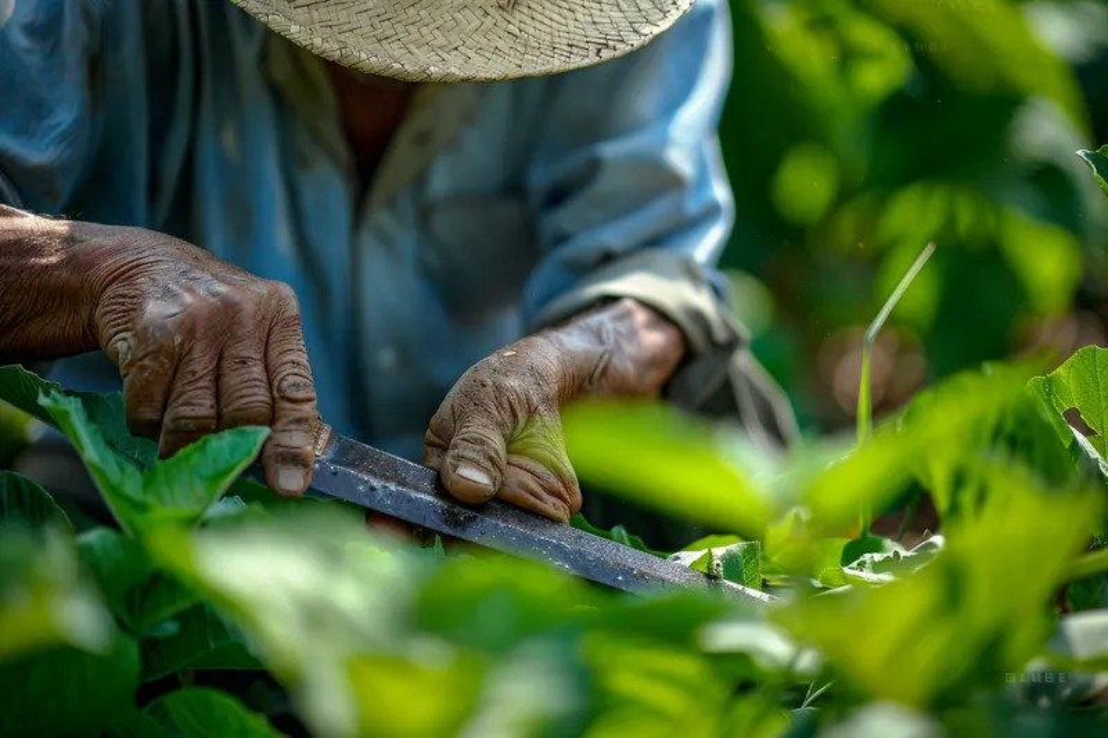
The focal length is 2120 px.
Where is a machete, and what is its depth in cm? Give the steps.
Position in the image: (493, 521)
Opposite edges: (256, 467), (772, 600)
Size in pixels = √((772 - 256)² + (600 - 467)²) = 533 px
Real size ≈ 25.0 cm
Depth = focal length · real size / size in pixels = 2120 · 25.0 / 533 = 99.4 cm
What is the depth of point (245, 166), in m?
1.322
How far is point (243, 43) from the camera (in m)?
1.290
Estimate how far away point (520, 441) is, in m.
1.108
